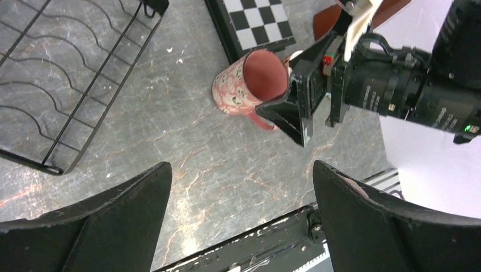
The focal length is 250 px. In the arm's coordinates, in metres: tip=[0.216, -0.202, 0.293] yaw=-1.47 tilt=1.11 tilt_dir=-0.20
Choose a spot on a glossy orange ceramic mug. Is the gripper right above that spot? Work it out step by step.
Glossy orange ceramic mug: pixel (261, 81)
Spot straight below the gripper: (151, 171)
Offset right in the image ≈ 0.156 m
Offset up in the image ≈ 0.150 m
Image right, in the arm's axes = (cos(yaw), sin(yaw)) = (cos(-1.47), sin(-1.47)) = (0.101, -0.995)
Image up, in the arm's axes = (-sin(yaw), cos(yaw)) = (0.995, 0.101)
Move = offset right × image right + offset up × image up = 0.156 × (0.101, -0.995) + 0.150 × (0.995, 0.101) = (0.165, -0.140) m
New position = tip + move = (0.216, -0.202) + (0.165, -0.140) = (0.381, -0.342) m
Distance to move = √(0.165² + (-0.140)²) = 0.216 m
Lined up (within 0.02 m)? 0.216 ≥ 0.02, so no
